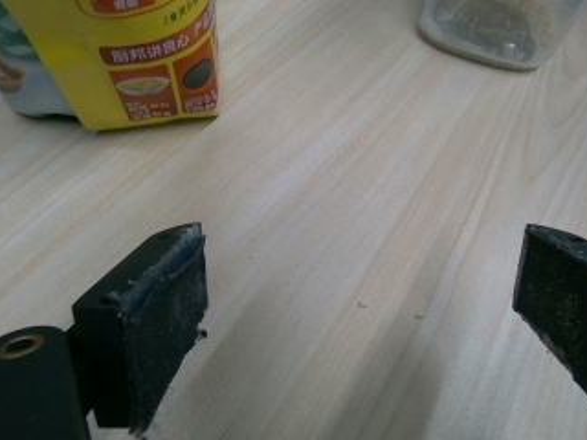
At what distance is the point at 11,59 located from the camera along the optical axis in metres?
0.12

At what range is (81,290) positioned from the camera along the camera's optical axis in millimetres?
124

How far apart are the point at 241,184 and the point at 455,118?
0.329ft

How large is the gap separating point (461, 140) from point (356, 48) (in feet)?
0.23

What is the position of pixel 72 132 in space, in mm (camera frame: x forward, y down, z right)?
(156, -33, -82)

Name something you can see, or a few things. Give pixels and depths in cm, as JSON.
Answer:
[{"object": "pouch", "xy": [110, 55], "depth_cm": 11.6}, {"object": "jug", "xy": [498, 28], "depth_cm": 19.9}]

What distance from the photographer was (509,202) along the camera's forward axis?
0.488 feet

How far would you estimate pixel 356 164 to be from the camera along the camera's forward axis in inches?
6.12

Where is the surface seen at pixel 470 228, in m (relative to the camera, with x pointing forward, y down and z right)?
(0.142, 0.003, 0.065)

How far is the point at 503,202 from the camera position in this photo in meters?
0.15

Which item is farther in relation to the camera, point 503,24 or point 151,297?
point 503,24

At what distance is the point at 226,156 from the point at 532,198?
0.12 meters

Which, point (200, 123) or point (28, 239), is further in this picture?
point (200, 123)

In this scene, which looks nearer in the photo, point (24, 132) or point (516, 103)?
point (24, 132)

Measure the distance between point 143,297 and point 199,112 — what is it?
0.10 m

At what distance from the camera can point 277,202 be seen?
144 mm

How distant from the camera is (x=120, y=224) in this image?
0.447 ft

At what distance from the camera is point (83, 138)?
0.15 m
